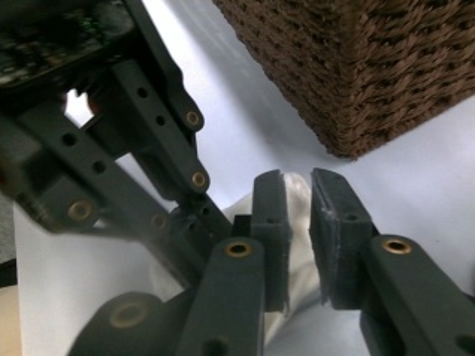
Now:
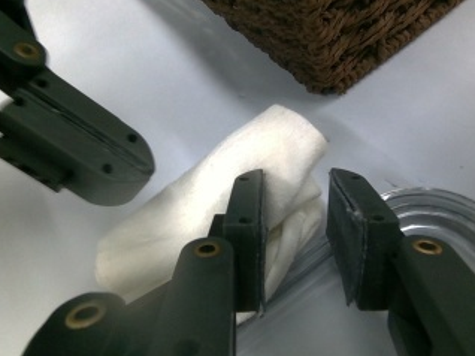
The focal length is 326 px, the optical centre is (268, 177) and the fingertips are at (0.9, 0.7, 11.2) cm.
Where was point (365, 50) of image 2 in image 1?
[379, 131]
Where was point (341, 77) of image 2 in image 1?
[357, 149]
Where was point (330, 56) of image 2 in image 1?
[353, 134]
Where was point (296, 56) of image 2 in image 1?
[324, 124]
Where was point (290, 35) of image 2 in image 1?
[323, 108]
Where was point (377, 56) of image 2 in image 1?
[387, 135]
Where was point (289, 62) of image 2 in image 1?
[315, 124]
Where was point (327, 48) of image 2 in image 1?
[352, 129]
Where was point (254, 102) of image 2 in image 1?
[279, 149]
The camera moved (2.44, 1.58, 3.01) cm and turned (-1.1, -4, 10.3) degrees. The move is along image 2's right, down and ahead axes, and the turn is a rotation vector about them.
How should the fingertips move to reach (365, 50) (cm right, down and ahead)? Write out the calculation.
Same point in image 1: (379, 131)
Lens distortion: small
Without the rotation = (379, 131) rotated by (1.1, 4, -10.3) degrees = (394, 102)
Shift in y = 102 - 50 = 52 px
Pixels from centre = 102 - 177 = -75 px
Depth = (focal length * move down - pixels from centre * move ahead) / shift = (326 * 1.58 - (-75) * 3.01) / 52 = (515.08 - (-225.75)) / 52 = 740.83 / 52 = 14.2 cm
Right of the camera = (x - centre x) * depth / focal length = (365 - 268) * 14.2 / 326 = 4.2 cm
Down from the camera = (y - centre y) * depth / focal length = (50 - 177) * 14.2 / 326 = -5.5 cm
From the fingertips = (right, down, depth) - fingertips = (4.2, -5.5, 14.2) - (0.9, 0.7, 11.2) = (3.3, -6.2, 3.0) cm
Between the fingers? no
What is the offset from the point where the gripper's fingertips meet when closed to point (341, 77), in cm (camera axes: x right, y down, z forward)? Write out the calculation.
Same point in image 1: (357, 149)
Lens distortion: small
Without the rotation = (357, 149) rotated by (1.1, 4, -10.3) degrees = (375, 124)
Shift in y = 124 - 77 = 47 px
Pixels from centre = 124 - 177 = -53 px
Depth = (focal length * move down - pixels from centre * move ahead) / shift = (326 * 1.58 - (-53) * 3.01) / 47 = (515.08 - (-159.53)) / 47 = 674.61 / 47 = 14.4 cm
Right of the camera = (x - centre x) * depth / focal length = (341 - 268) * 14.4 / 326 = 3.2 cm
Down from the camera = (y - centre y) * depth / focal length = (77 - 177) * 14.4 / 326 = -4.4 cm
From the fingertips = (right, down, depth) - fingertips = (3.2, -4.4, 14.4) - (0.9, 0.7, 11.2) = (2.3, -5.1, 3.2) cm
Between the fingers? no
